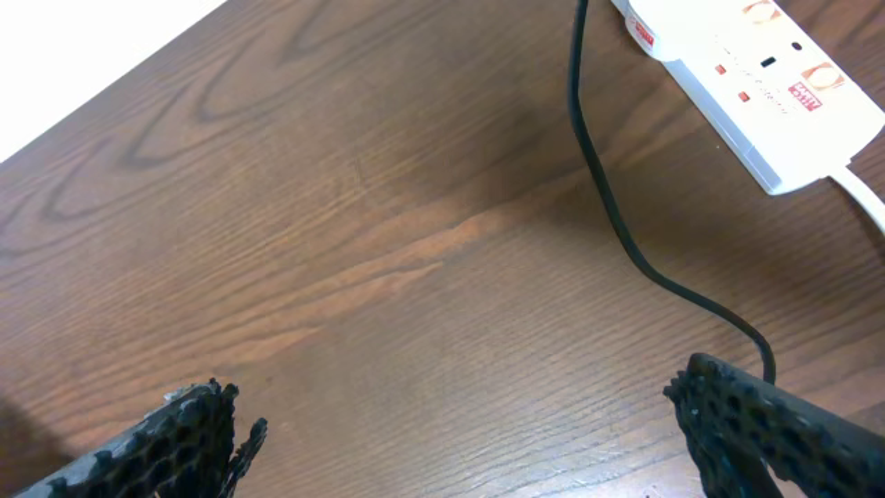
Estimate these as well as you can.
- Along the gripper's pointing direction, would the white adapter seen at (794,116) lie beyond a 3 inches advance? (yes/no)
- Yes.
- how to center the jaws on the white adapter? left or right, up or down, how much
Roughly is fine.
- Adjust 8 inches right and 1 inch up.
